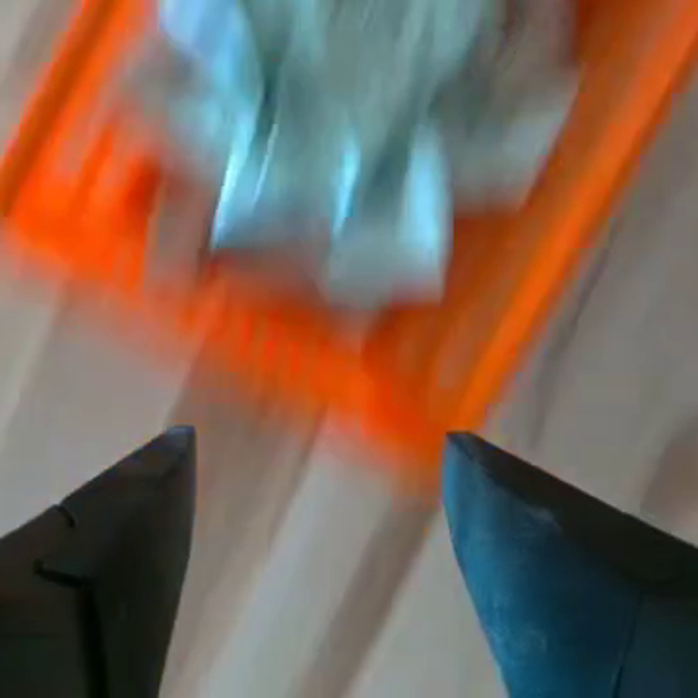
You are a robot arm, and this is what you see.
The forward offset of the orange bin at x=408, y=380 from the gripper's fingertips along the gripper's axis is five centimetres.
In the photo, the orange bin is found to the right of the gripper.
